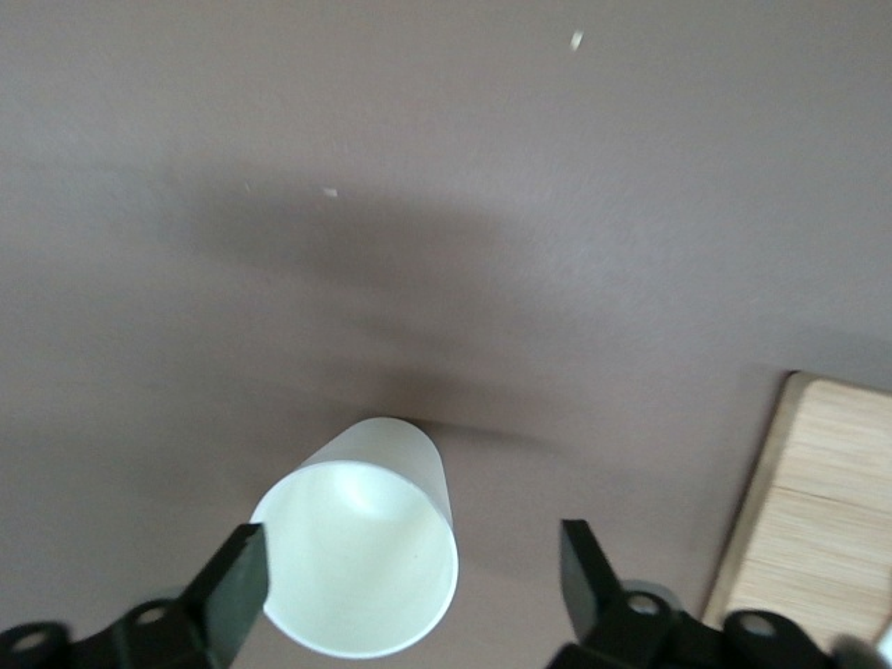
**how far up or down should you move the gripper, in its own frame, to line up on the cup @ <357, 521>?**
The TCP, moving up or down in the tool frame to center on the cup @ <357, 521>, needs to go 0.043 m down.

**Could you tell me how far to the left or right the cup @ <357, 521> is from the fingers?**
0.034 m to the left to line up with the cup @ <357, 521>.

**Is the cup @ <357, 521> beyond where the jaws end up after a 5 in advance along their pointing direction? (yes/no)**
No

